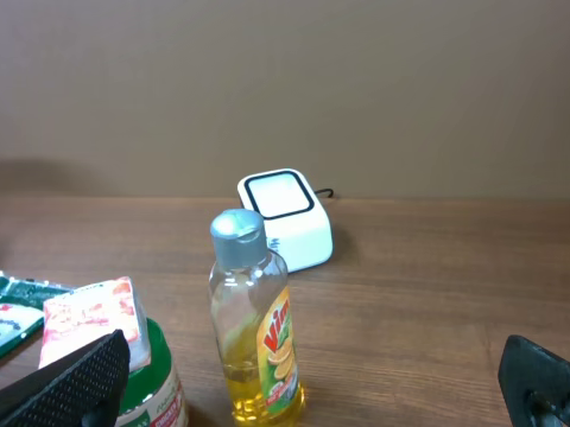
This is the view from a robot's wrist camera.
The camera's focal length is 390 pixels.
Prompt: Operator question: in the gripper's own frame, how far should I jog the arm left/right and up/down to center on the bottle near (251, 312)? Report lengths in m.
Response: Move 0.038 m to the left and 0.078 m down.

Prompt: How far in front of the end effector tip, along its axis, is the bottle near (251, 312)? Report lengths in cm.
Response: 11.1 cm from the fingertips.

